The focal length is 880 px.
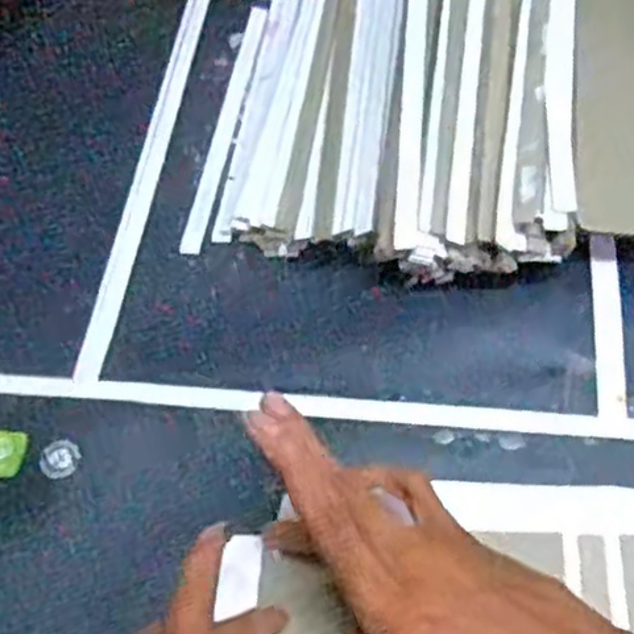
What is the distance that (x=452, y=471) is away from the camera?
1.512 ft

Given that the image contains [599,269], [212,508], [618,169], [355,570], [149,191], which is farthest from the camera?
[618,169]

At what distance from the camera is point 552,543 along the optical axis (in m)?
0.427

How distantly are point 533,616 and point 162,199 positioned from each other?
0.329 m

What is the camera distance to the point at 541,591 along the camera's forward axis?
1.206 feet

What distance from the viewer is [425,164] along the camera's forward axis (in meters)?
0.500

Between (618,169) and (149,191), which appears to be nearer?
(149,191)

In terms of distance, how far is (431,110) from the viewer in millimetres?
519

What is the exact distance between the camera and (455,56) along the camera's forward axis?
535 mm

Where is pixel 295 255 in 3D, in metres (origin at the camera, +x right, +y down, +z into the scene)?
(-0.012, -0.036, 0.515)

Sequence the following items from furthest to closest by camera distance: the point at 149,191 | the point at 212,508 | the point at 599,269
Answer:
1. the point at 149,191
2. the point at 599,269
3. the point at 212,508

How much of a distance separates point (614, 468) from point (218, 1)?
425 millimetres

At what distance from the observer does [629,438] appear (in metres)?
0.448

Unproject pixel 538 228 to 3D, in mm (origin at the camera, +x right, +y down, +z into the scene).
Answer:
(121, -48, 475)

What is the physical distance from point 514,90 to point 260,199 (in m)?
0.166

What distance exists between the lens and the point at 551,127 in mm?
504

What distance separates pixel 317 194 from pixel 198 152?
99 millimetres

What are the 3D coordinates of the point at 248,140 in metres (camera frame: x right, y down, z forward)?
(-0.044, -0.114, 0.563)

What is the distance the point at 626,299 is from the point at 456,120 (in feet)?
0.468

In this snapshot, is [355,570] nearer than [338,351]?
Yes

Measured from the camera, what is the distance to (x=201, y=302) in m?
0.512

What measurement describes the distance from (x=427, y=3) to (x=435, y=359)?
239mm

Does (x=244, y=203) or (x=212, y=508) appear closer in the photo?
(x=212, y=508)
